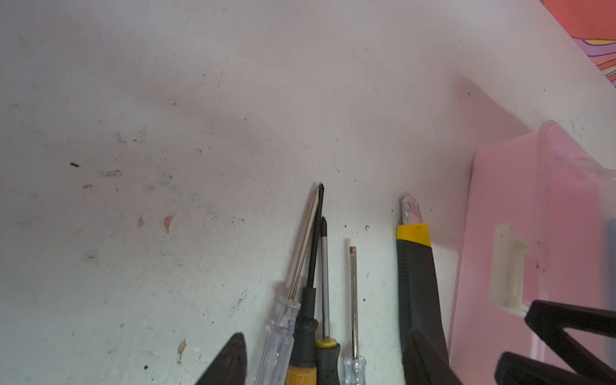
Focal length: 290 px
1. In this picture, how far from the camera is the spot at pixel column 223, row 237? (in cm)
around 17.5 centimeters
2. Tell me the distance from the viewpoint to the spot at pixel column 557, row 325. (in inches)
around 5.5 inches
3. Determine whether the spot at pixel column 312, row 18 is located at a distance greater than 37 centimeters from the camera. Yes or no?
no
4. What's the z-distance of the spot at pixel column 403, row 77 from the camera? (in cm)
around 26.0 centimeters
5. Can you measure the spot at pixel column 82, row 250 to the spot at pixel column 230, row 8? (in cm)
around 15.7 centimeters
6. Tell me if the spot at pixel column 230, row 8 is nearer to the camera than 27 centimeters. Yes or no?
yes
